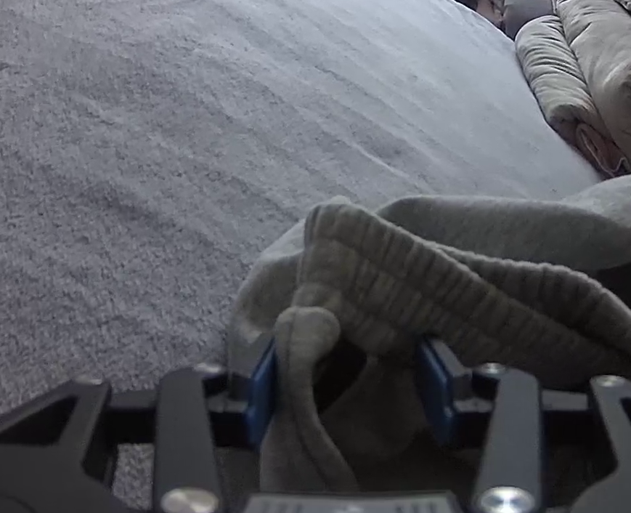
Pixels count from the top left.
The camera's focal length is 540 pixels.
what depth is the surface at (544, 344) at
Roughly 149 mm.
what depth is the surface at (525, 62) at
Roughly 1100 mm.
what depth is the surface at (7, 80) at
Roughly 249 mm.
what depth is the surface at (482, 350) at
Roughly 149 mm.
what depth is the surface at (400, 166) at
Roughly 432 mm.
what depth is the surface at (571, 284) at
Roughly 148 mm.
